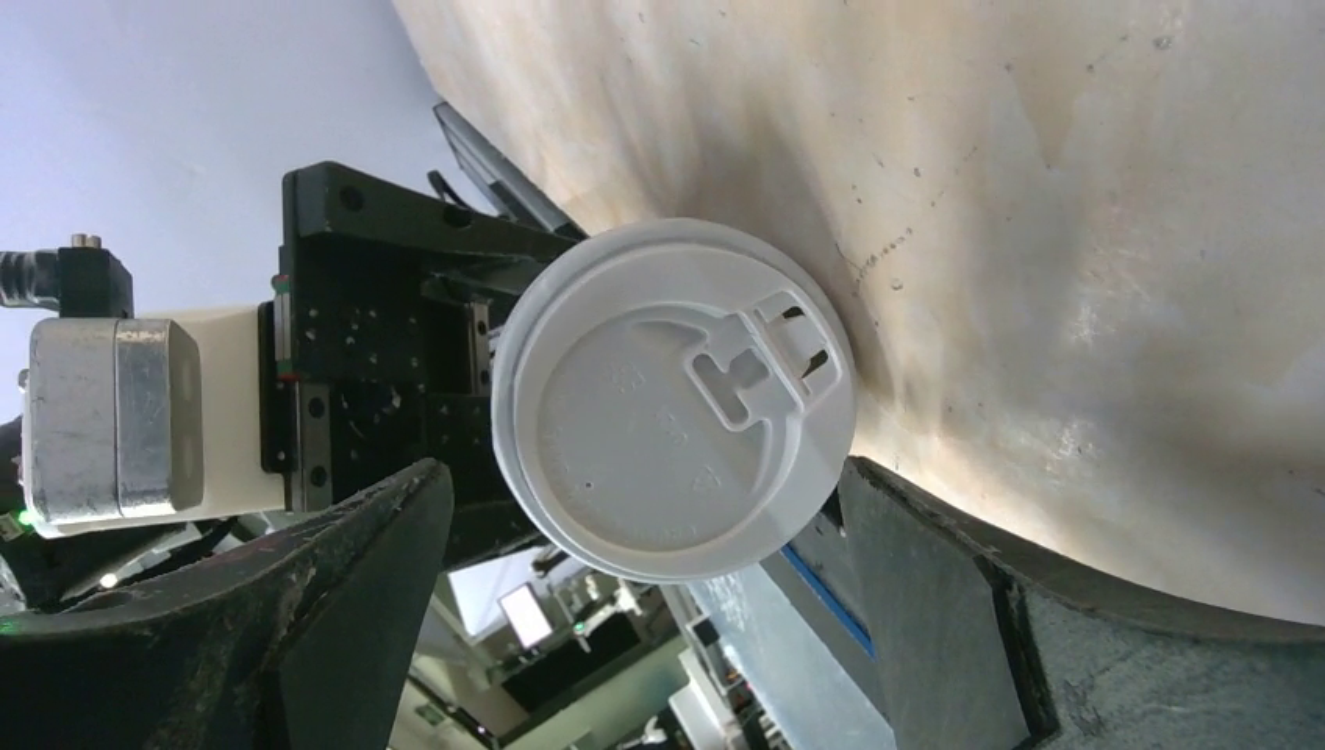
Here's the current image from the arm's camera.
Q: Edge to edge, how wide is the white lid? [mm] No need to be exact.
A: 84mm
